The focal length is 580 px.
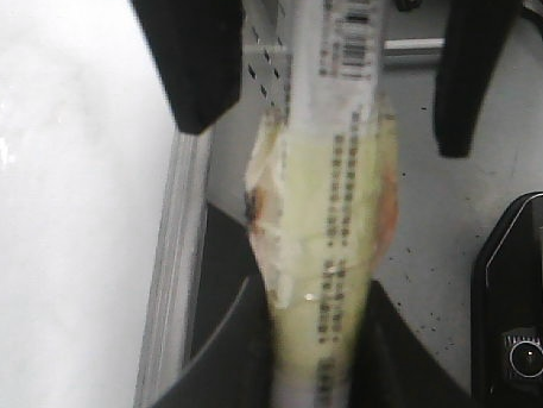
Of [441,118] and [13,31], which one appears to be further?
[13,31]

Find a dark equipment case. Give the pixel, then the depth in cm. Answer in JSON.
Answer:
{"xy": [529, 312], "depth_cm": 84.7}

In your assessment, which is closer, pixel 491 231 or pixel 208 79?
pixel 208 79

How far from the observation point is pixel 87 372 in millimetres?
255

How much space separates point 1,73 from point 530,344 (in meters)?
0.746

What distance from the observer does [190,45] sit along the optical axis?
0.090 meters

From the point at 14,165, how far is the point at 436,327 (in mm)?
889

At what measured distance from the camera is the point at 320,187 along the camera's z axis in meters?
0.092

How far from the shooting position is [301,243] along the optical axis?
95mm

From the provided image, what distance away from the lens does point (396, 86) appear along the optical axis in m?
1.151

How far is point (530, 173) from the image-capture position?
1.040 meters

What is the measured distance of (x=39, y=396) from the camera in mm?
243

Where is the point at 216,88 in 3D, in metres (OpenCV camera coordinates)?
(-0.009, -0.020, 0.100)

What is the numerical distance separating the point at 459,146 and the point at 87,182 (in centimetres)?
20.5

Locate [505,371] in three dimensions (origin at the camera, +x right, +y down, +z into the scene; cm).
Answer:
(32.2, 22.9, 81.0)

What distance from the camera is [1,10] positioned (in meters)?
0.252

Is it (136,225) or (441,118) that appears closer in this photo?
(441,118)

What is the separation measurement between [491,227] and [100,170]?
2.942 ft
